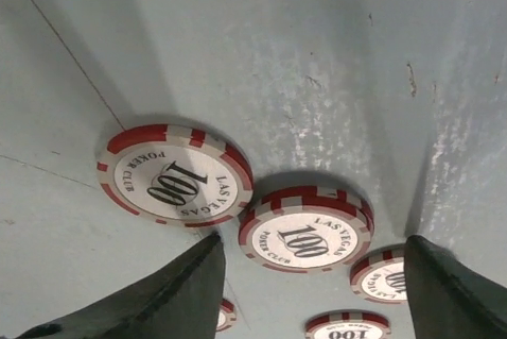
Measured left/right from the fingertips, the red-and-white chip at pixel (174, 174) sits 3.5cm left.
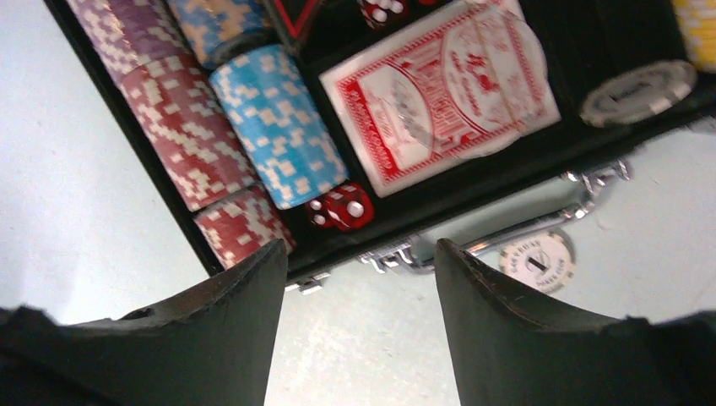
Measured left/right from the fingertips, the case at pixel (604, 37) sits 11.1cm right.
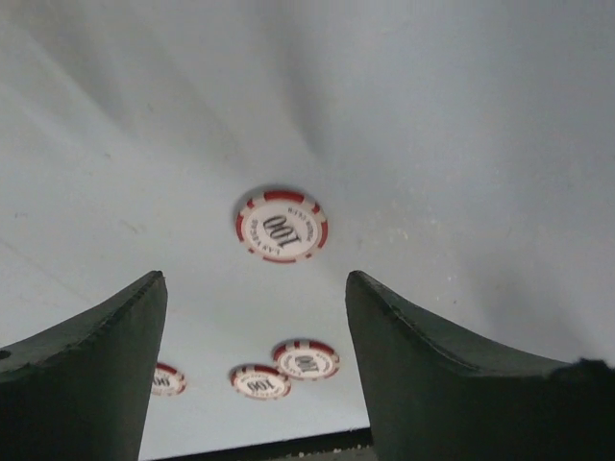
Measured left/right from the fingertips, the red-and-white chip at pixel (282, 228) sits 1.2cm right.
